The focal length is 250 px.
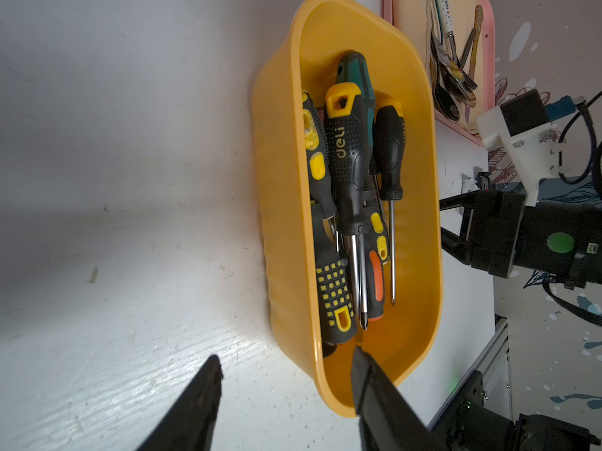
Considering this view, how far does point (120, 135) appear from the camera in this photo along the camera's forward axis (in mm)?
129

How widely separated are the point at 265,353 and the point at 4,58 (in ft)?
0.686

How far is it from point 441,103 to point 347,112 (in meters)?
0.282

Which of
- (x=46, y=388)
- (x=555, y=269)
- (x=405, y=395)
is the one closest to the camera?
(x=46, y=388)

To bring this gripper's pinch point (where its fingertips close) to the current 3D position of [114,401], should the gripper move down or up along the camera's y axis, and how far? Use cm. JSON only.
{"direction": "down", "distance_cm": 3.8}

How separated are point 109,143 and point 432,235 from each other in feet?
0.800

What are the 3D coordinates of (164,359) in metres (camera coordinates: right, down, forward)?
(-0.080, 0.074, 0.145)

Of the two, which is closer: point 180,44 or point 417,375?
point 180,44

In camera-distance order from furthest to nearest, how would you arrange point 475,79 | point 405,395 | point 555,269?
point 475,79, point 405,395, point 555,269

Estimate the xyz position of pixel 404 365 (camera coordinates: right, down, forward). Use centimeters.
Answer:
(7.9, 10.1, 20.2)

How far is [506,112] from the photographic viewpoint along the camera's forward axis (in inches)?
8.54

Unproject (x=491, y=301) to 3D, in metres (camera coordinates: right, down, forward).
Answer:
(0.402, 0.150, 0.561)

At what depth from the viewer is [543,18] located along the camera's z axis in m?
0.515

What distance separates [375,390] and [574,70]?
0.717 metres

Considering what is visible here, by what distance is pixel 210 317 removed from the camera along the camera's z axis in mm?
163

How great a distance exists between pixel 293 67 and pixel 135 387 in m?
0.180

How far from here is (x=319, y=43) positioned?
17.9 centimetres

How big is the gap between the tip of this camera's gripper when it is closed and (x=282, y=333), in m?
0.078

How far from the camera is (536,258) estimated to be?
0.689ft

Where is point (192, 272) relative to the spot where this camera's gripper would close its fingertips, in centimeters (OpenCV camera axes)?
(-6.3, -2.2, 5.9)

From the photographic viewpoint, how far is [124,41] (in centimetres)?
13.0

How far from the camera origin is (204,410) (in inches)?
2.87

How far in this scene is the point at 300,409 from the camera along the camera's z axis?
0.704ft

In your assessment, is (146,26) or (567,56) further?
(567,56)

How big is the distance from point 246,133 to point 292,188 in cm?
7.0

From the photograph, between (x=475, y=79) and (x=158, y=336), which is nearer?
(x=158, y=336)

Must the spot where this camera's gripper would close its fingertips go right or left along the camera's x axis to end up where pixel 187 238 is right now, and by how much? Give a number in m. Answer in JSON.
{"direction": "left", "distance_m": 0.065}
